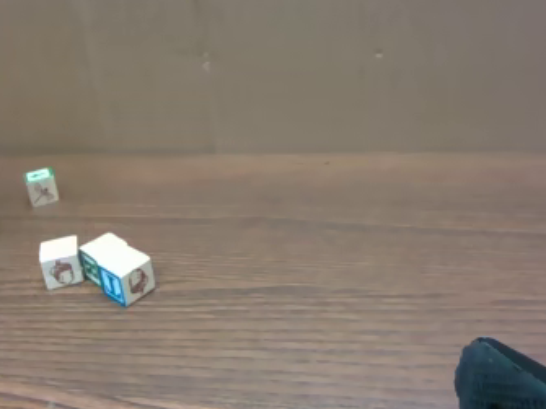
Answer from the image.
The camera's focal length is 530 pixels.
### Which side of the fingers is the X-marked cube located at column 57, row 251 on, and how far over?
124 millimeters to the left

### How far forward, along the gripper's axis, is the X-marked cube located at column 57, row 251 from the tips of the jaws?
294 millimeters

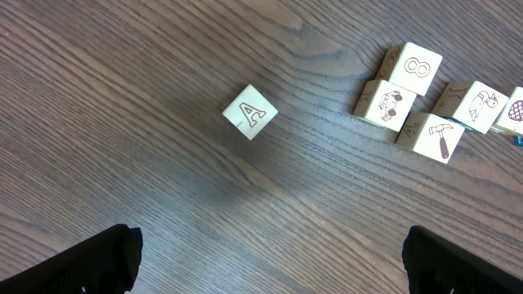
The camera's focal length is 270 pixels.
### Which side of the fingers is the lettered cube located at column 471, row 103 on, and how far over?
155 millimeters to the right

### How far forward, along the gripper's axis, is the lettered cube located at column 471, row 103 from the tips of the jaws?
119 millimeters

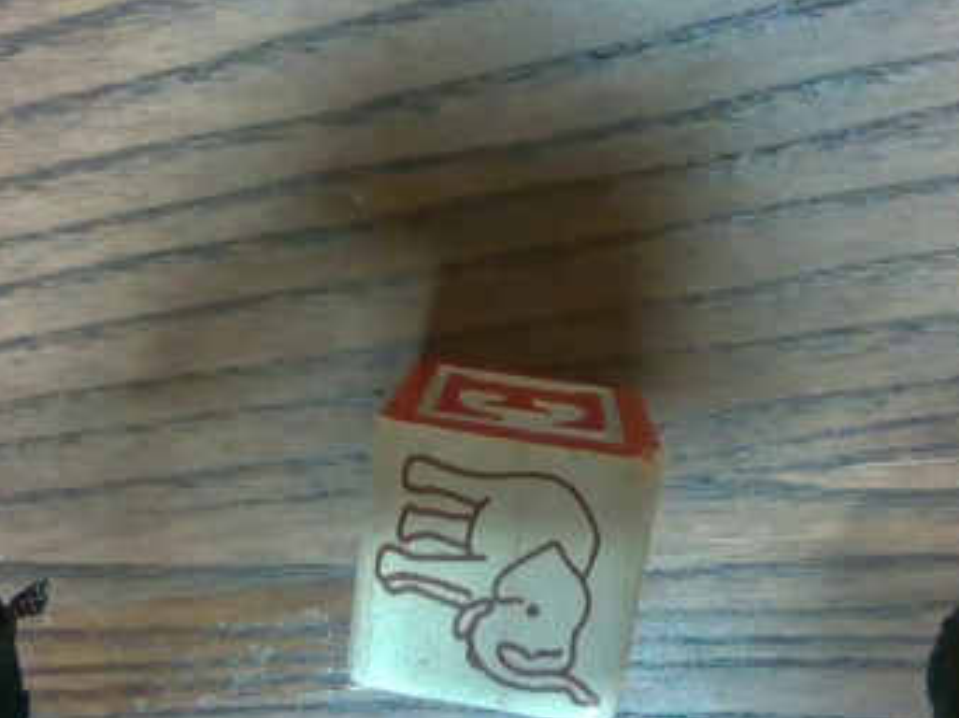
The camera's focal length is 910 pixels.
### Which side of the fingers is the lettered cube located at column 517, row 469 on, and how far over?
2 millimeters to the right

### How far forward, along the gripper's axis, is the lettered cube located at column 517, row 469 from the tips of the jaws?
6 millimeters

